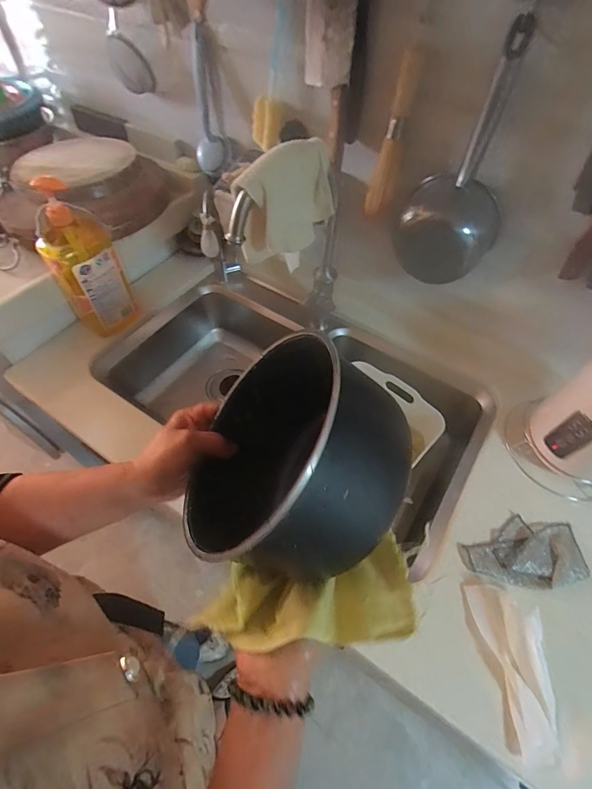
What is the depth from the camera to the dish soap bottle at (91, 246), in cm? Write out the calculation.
Edges: (32, 179), (125, 329)
True size across the view: about 32.8 cm
Size in the image = sqrt((125 - 32)^2 + (329 - 179)^2) = 176 px
Focal length: about 370 px
Depth = focal length * true size / size in the image = 370 * 32.8 / 176 = 69.0 cm
